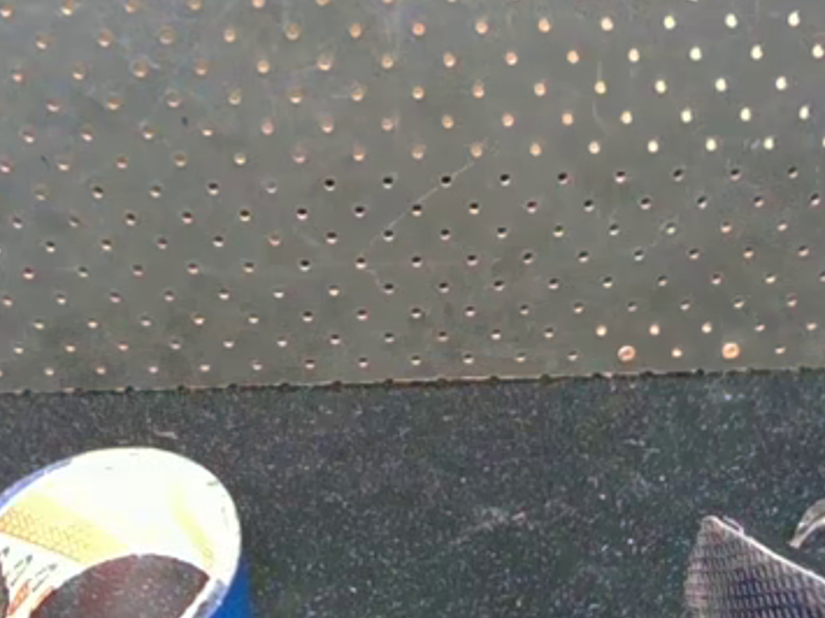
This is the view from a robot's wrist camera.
Query: Want the tape roll at (122, 505) farther from the image centre? Push it from which side, left or right?
Result: right
Query: Turn this picture through a full turn: is the pegboard at (59, 133) then on the left or right of it?
Result: left
